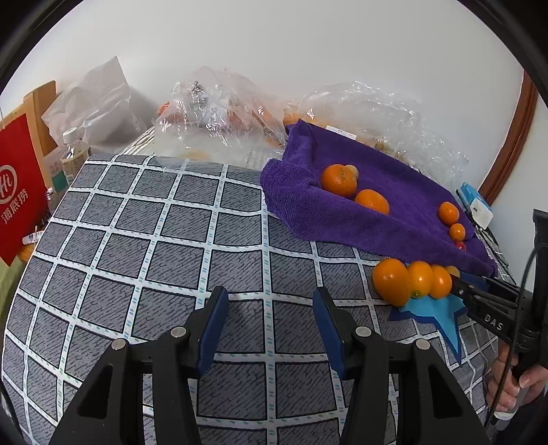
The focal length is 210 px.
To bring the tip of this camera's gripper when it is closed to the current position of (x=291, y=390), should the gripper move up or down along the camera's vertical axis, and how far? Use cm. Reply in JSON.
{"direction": "down", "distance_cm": 4.9}

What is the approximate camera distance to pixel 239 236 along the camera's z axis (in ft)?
0.529

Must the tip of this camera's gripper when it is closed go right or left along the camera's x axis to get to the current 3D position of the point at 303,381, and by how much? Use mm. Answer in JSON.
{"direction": "right", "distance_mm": 19}

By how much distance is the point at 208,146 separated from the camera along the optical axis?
22.6cm

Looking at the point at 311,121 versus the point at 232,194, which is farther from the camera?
the point at 311,121

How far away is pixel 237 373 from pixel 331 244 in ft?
0.419

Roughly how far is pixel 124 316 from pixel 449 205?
16.92 inches

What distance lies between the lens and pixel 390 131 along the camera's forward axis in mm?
354

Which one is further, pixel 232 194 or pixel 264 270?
pixel 232 194

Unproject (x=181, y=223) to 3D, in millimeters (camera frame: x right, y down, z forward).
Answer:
(-70, -11, 157)

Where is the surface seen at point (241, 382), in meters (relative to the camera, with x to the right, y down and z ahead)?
(-0.015, 0.077, 0.092)

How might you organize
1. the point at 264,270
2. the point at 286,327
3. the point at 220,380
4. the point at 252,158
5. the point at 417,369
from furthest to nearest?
the point at 252,158 → the point at 264,270 → the point at 286,327 → the point at 220,380 → the point at 417,369

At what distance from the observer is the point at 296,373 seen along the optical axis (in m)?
0.101

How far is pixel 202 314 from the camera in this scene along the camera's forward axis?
0.088 m

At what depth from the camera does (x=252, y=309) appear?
0.123 metres

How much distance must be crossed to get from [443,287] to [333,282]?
11.9 centimetres

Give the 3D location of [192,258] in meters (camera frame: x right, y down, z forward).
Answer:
(-0.054, 0.014, 0.139)

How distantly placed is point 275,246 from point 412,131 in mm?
437

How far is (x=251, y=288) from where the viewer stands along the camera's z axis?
13.3cm

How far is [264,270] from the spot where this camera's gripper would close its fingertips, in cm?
1.8

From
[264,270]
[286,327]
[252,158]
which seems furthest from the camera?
[252,158]

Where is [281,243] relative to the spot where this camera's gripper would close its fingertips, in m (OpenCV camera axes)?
(0.008, -0.030, 0.034)

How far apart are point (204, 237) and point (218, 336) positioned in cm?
8.5

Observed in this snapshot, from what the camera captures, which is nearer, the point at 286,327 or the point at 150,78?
the point at 286,327

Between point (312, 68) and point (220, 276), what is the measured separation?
43.1cm

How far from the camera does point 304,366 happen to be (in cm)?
10.5

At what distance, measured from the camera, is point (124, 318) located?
98 millimetres
